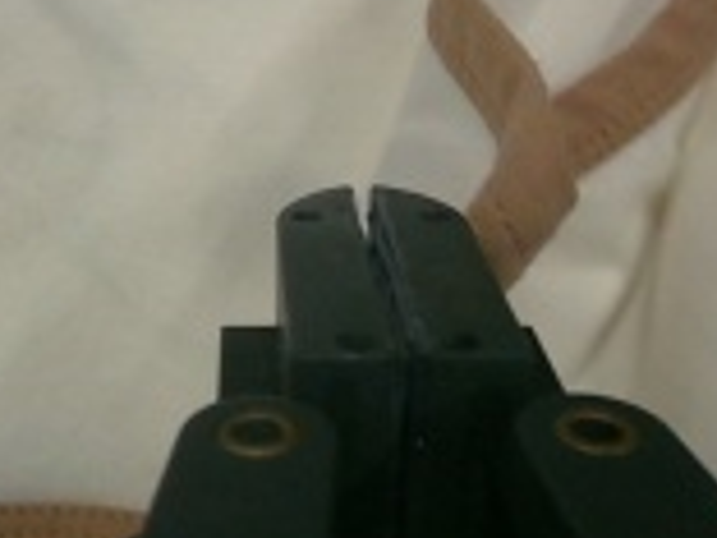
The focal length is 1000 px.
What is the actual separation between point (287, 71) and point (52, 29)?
0.04 metres

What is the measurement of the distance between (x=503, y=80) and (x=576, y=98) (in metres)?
0.01

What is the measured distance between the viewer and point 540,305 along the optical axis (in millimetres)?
149

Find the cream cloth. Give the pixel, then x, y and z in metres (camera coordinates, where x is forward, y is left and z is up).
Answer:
(66, 112), at (0.166, 0.050, 0.027)

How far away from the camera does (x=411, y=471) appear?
0.08 m

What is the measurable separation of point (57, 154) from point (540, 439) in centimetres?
11.4

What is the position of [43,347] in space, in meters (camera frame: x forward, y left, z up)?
(0.148, 0.048, -0.012)

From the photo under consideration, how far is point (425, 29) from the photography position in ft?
0.59

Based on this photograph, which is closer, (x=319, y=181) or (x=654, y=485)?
(x=654, y=485)

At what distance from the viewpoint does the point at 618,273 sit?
153mm

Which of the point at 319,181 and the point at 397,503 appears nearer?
the point at 397,503

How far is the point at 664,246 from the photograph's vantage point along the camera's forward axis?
153 mm

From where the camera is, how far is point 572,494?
2.64 inches

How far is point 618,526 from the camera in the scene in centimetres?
6.4

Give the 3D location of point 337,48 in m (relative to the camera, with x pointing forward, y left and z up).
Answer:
(0.178, 0.004, 0.040)

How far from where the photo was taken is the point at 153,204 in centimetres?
16.1

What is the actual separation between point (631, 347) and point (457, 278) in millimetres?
69

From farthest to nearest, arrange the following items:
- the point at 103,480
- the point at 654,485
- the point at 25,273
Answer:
the point at 25,273 > the point at 103,480 > the point at 654,485
